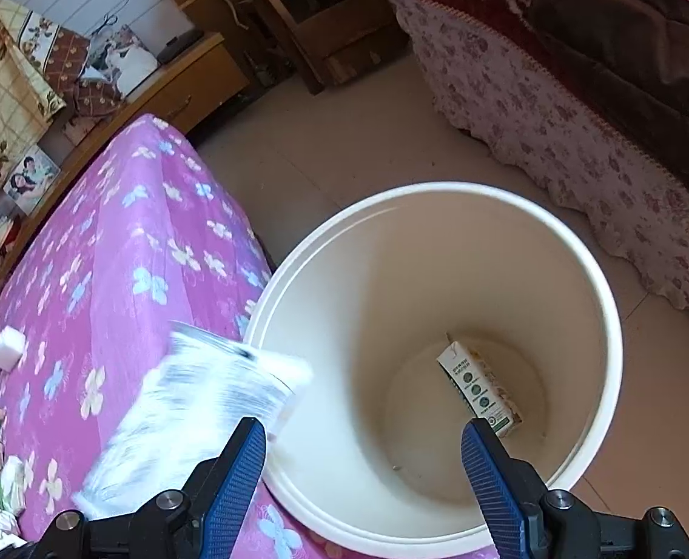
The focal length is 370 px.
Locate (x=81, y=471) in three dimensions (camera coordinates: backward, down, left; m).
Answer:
(-0.181, 0.121, 0.181)

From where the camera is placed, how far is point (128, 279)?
26.3 centimetres

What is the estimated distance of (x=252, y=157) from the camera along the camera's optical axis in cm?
122.2

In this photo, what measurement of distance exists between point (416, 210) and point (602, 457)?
0.451 meters

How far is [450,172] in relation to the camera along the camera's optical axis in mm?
795

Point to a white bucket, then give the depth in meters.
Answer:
(591,277), 0.194 meters

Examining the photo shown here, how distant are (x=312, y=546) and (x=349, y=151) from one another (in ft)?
3.156

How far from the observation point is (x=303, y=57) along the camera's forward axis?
1.161 m

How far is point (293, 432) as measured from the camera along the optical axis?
28.1cm

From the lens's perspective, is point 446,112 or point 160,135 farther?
point 446,112

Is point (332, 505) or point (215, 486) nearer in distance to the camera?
point (215, 486)

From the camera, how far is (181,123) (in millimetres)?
1252

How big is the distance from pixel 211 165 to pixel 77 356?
4.021ft

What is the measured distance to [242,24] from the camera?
129.9 centimetres

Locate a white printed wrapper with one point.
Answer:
[196,421]

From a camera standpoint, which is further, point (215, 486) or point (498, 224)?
point (498, 224)

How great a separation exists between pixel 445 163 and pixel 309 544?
80.1 centimetres

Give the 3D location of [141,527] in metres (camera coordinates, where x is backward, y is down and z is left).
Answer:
(-0.057, 0.050, 0.044)

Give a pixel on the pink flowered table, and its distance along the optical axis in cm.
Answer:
[123,264], 28.1 cm

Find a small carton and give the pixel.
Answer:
(478, 387)

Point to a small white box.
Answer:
[9,346]

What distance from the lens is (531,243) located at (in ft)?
0.827
